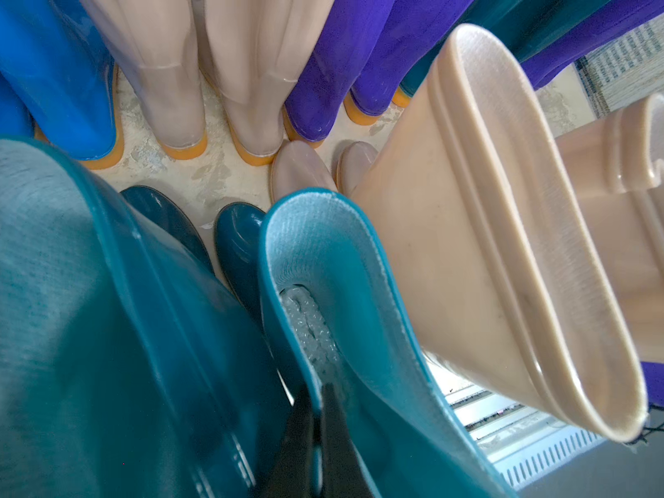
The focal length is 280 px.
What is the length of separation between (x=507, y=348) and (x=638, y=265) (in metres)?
0.122

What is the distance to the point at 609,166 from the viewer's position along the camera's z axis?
6.55 inches

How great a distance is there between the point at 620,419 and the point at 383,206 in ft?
0.446

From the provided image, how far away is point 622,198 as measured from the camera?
0.549 feet

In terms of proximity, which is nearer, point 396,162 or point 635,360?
point 635,360

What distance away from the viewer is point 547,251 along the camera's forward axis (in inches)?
5.37

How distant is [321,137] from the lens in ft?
1.235

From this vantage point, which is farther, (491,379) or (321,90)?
(321,90)

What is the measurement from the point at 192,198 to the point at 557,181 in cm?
34.6

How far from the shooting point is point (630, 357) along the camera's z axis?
0.117 meters

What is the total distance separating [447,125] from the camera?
0.420 feet

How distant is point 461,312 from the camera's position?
0.473ft

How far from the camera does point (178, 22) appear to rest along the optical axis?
19.2cm

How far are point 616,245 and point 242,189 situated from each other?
350 millimetres

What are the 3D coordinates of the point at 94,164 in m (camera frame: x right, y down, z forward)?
(-0.269, -0.090, 0.302)

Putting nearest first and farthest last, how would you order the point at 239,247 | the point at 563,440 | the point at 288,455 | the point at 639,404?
1. the point at 288,455
2. the point at 639,404
3. the point at 239,247
4. the point at 563,440

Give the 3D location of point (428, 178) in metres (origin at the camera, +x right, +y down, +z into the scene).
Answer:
(0.049, -0.034, 0.145)

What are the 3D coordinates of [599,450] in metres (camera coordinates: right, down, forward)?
(0.393, 0.277, 0.434)

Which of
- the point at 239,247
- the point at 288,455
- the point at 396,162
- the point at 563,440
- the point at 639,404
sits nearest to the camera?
the point at 288,455

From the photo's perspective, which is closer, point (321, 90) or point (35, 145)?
point (35, 145)

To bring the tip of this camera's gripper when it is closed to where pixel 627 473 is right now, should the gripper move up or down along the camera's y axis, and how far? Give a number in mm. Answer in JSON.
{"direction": "down", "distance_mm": 262}

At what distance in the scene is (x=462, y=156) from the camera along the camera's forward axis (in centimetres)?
12.4

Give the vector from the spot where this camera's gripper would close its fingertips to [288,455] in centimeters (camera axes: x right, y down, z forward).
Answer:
(-0.7, -0.2, -2.9)

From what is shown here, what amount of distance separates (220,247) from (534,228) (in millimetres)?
285

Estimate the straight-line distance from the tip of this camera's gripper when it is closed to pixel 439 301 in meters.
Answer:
0.089

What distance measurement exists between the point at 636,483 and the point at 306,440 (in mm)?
647

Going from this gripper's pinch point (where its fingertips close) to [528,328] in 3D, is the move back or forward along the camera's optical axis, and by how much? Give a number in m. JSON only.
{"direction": "forward", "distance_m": 0.018}
